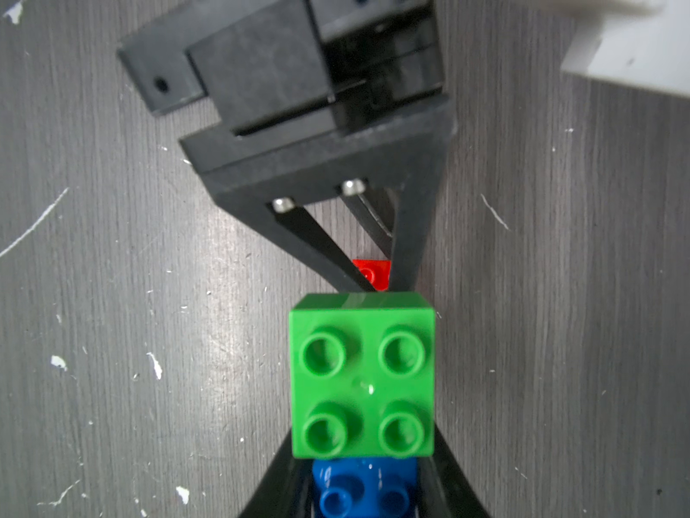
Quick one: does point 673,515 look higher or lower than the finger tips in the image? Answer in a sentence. Point 673,515 is lower in the image.
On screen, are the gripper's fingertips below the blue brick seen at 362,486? No.
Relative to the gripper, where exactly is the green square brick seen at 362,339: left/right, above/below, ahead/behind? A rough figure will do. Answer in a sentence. In gripper coordinates, the offset from the fingertips to the green square brick seen at 362,339 is 0 cm to the left, 4 cm up and 1 cm back.
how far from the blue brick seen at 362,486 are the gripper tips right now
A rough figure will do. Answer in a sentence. From the fingertips, the distance to the blue brick seen at 362,486 comes to 2 cm.
